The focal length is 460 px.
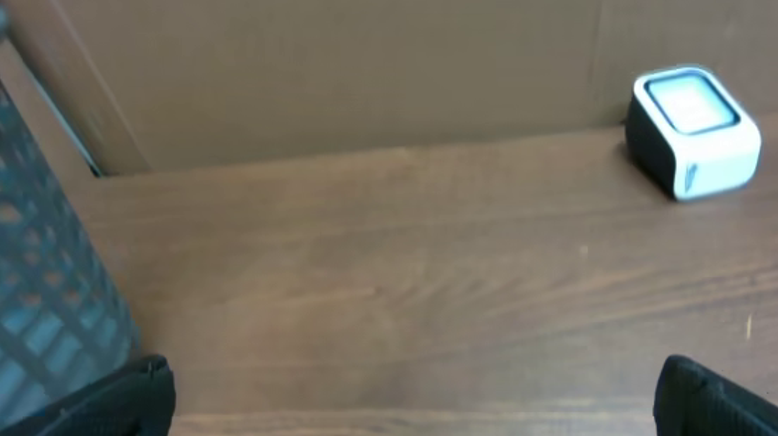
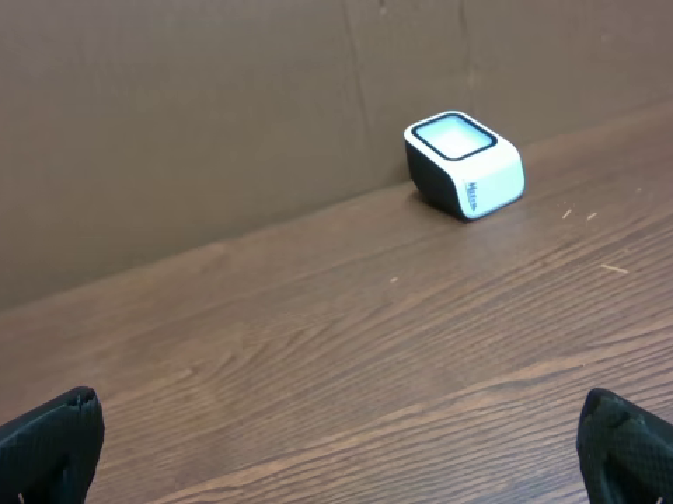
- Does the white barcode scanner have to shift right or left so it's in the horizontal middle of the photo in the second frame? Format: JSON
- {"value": "left"}
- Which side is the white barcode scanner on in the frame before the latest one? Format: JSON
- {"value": "right"}
